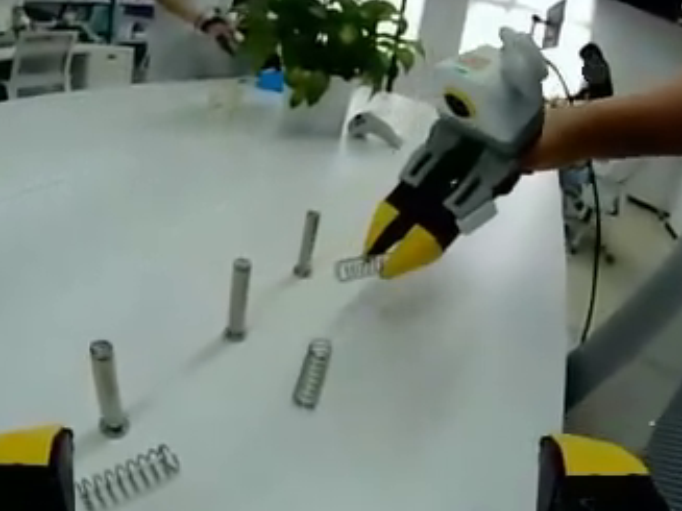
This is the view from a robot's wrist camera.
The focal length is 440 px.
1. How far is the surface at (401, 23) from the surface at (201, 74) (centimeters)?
Approximately 91.2 centimeters.
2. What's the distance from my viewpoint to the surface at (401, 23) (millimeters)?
Maybe 838 millimeters.
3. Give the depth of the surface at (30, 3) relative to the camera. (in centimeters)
The surface at (30, 3) sits about 320.6 centimeters away.
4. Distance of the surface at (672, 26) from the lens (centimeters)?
Somewhere near 343.2 centimeters.
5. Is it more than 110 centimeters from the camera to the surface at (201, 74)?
yes
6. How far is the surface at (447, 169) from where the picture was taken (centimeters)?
Somewhere near 33.4 centimeters.
